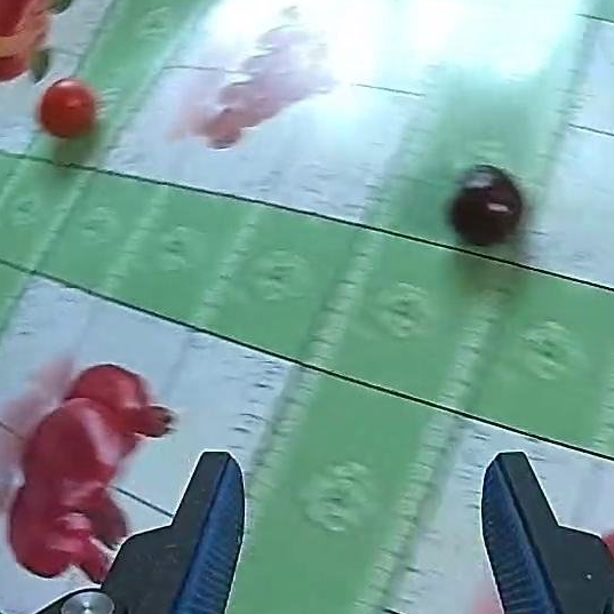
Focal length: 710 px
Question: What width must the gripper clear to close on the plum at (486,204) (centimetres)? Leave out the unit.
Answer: 2.7

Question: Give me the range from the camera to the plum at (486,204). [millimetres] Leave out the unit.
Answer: 238

